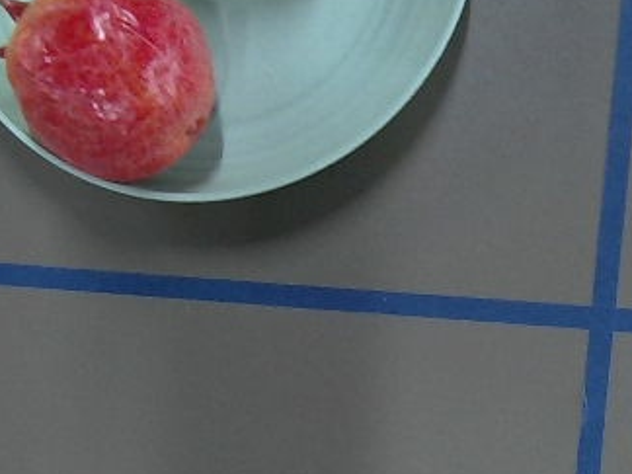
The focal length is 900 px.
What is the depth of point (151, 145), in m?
0.346
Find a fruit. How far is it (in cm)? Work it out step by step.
Location: (106, 57)
Endpoints: (21, 111), (199, 27)
Apparent span = √((199 - 21)² + (111 - 27)²) = 197 px
Real span ≈ 7.6 cm
Distance from the camera = focal length × real span / apparent span = 900 × 7.6 / 197 = 34.7 cm
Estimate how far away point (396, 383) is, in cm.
39.2
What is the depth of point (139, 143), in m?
0.343
